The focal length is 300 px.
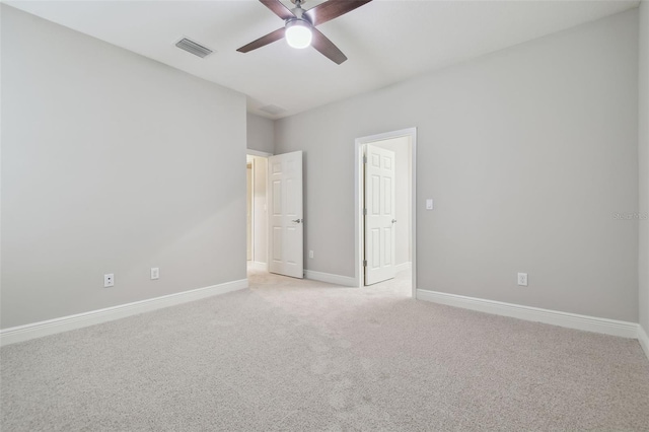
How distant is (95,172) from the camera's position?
9.33ft

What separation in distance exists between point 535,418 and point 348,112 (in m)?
3.80

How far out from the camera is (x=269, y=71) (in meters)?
3.43

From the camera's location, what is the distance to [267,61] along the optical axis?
10.5 feet

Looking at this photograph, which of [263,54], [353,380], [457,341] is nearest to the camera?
[353,380]

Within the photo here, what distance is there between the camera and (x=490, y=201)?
122 inches

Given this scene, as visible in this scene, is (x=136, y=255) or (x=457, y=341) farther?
(x=136, y=255)

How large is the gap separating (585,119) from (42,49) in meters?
4.76

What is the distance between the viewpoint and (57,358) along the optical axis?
216 cm

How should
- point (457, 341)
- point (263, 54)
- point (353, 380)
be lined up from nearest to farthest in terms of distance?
point (353, 380), point (457, 341), point (263, 54)

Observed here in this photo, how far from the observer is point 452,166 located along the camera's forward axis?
3350mm

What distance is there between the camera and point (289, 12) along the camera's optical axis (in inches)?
84.9

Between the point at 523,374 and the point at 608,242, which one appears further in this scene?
the point at 608,242

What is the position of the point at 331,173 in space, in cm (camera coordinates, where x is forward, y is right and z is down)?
(447, 10, -63)

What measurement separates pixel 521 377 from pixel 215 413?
185 centimetres

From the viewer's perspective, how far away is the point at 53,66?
261 cm

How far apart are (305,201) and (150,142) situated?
2.30 m

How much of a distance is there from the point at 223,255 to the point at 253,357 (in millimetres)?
1993

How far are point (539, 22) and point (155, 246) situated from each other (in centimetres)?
430

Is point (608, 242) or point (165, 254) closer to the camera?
point (608, 242)

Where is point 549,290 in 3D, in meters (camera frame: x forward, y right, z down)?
(2.79, 2.11, 0.70)

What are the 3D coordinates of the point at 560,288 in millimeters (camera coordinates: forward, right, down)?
(2740, 2179, 670)

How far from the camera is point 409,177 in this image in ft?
18.5
